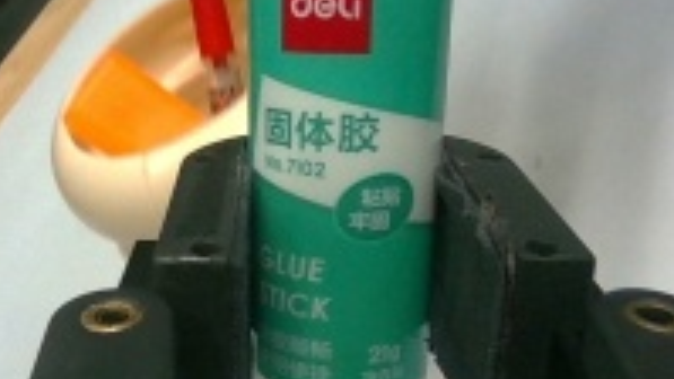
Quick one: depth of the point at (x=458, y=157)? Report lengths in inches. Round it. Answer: 4in.
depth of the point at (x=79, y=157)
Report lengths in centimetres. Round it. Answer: Maybe 20cm.
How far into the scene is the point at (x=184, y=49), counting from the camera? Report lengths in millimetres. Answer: About 255mm from the camera.
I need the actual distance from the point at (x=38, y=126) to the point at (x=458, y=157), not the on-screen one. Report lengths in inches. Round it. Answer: roughly 15in
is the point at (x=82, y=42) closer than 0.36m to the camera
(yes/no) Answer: No.
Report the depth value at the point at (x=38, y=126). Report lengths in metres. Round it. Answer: 0.43m or so.
